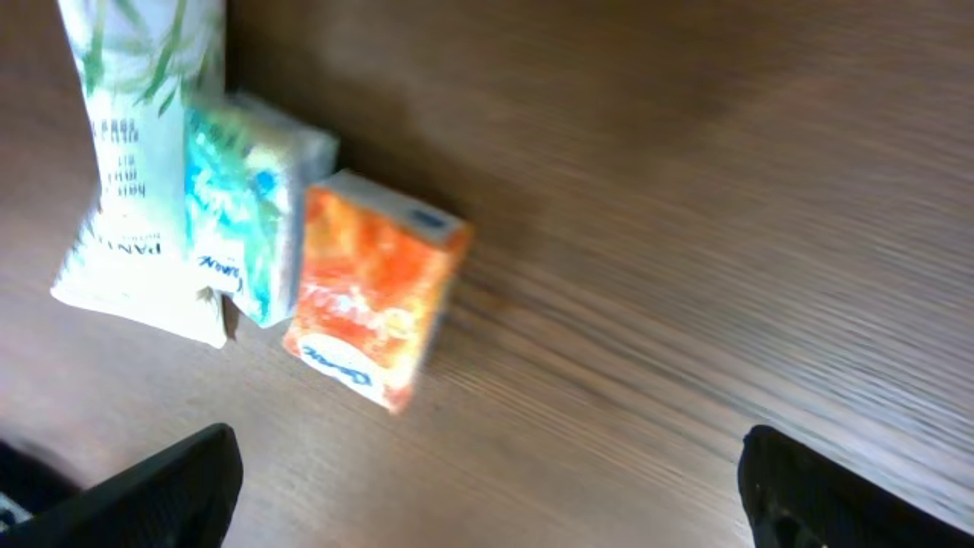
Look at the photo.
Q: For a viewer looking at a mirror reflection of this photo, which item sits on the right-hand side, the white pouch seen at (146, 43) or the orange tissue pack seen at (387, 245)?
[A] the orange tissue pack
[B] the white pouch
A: [B] the white pouch
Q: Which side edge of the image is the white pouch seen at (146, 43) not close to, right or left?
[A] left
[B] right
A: [B] right
